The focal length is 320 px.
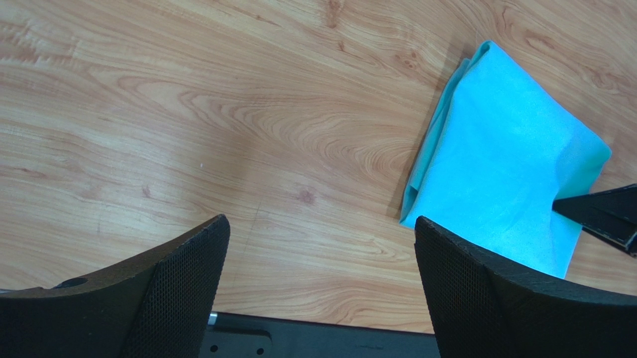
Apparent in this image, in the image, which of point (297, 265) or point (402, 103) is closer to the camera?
point (297, 265)

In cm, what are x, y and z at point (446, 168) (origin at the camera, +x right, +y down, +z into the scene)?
(12.4, -1.4, 32.2)

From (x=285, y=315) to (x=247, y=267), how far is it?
0.201ft

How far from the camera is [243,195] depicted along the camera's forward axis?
0.277 m

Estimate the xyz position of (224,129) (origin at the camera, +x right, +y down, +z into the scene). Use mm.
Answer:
(-81, -43, 266)

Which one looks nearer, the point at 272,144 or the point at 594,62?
the point at 272,144

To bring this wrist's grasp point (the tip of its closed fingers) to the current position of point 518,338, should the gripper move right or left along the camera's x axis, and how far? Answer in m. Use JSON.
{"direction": "right", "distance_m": 0.043}

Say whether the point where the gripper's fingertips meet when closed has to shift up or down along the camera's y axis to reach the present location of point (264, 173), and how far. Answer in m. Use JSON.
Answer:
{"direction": "up", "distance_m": 0.027}

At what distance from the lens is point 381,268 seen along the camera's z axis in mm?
332

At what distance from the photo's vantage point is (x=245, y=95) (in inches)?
10.60

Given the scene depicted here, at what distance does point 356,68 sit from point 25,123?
259 mm

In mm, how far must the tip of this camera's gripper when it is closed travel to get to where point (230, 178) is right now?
147

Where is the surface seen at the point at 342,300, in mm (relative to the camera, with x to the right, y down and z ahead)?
(19, 117, 320)

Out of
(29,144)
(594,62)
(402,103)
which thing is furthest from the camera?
(594,62)

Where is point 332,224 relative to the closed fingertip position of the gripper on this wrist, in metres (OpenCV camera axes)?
(0.009, 0.021, 0.159)

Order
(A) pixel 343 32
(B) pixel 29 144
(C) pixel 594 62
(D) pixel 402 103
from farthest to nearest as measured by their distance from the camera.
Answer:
(C) pixel 594 62 > (D) pixel 402 103 > (A) pixel 343 32 > (B) pixel 29 144

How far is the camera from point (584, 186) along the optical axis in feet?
1.280

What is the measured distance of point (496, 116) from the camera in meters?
0.333

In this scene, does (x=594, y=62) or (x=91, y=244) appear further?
(x=594, y=62)

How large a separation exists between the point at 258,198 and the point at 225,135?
0.060 m

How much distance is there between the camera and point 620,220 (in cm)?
32.5

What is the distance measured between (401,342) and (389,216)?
0.463 feet

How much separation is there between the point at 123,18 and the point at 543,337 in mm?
297

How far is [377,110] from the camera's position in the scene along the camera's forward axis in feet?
1.028

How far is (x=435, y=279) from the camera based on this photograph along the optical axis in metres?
0.121

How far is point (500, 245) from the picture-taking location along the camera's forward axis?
357mm

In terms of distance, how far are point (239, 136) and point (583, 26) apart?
1.459 ft
